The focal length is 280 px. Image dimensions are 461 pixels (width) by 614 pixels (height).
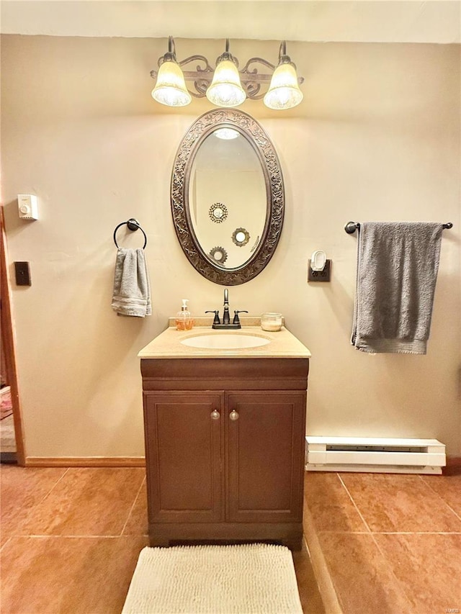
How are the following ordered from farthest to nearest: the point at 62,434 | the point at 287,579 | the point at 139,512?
the point at 62,434
the point at 139,512
the point at 287,579

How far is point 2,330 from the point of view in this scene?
5.15 feet

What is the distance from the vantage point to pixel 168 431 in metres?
1.09

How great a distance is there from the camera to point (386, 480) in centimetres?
152

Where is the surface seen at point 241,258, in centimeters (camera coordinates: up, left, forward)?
(26, -6, 152)

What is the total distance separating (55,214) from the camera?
4.97ft

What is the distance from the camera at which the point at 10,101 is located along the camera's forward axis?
145cm

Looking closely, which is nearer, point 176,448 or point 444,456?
point 176,448

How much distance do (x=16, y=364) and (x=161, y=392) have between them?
3.46 ft

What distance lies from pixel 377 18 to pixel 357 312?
139 centimetres

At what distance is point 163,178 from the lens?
149 cm

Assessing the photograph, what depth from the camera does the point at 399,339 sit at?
140 cm

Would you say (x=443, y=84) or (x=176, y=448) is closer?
(x=176, y=448)

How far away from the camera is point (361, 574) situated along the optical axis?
3.43ft

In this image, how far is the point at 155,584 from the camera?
100 centimetres

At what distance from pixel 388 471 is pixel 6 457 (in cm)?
220

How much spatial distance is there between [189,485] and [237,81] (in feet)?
5.64

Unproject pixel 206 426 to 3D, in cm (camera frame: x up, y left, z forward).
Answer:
(-46, 9, 109)

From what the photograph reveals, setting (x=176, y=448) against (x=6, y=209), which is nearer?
(x=176, y=448)

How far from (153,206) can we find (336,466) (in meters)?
1.75

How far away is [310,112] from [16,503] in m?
2.47

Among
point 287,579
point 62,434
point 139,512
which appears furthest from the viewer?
point 62,434

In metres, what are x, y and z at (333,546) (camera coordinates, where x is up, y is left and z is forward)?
(-0.98, -0.42, 1.15)
